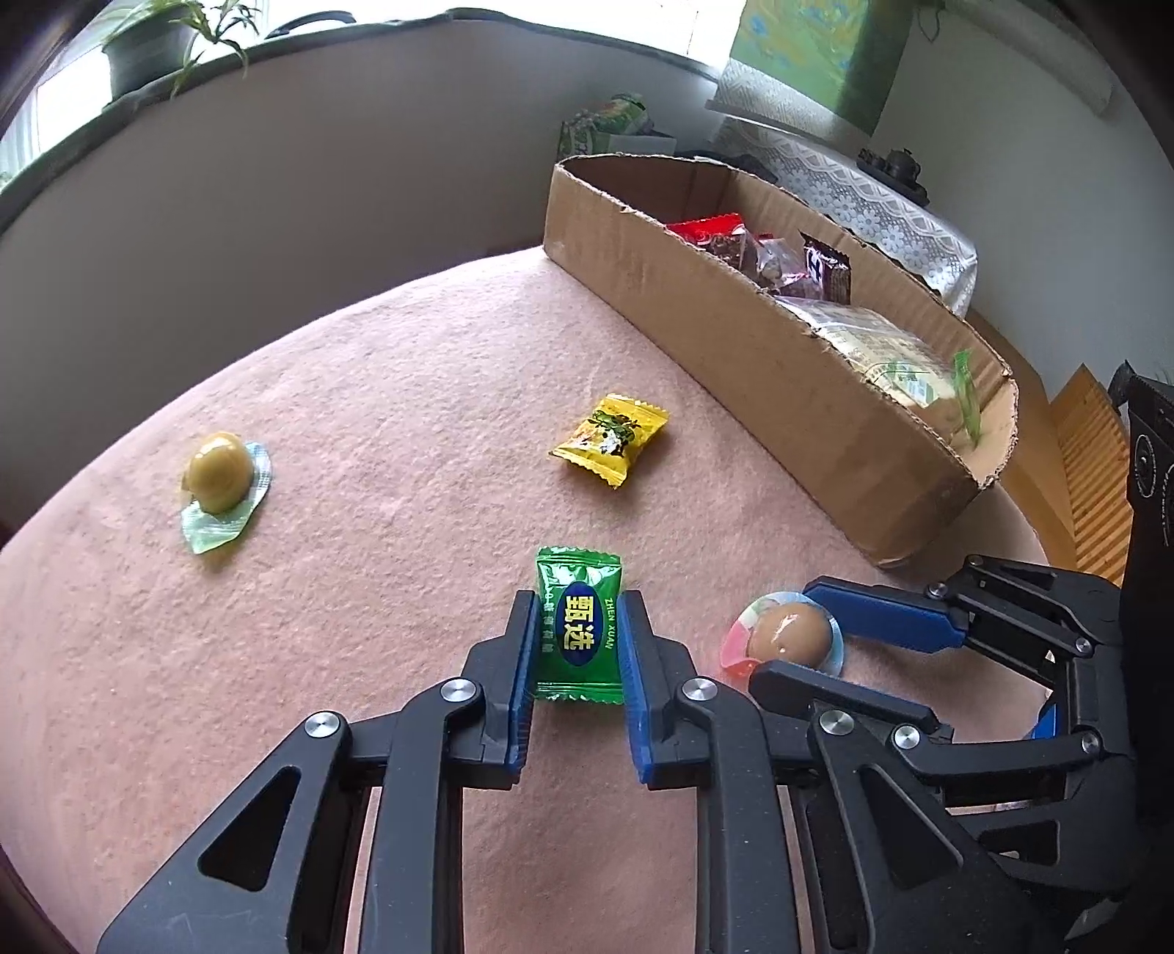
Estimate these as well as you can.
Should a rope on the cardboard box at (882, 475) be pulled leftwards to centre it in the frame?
yes
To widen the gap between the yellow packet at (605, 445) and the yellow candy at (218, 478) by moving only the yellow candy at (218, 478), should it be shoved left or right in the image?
left
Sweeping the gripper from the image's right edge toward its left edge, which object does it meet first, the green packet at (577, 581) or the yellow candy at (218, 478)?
the green packet
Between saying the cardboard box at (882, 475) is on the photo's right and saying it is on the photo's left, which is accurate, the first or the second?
the first
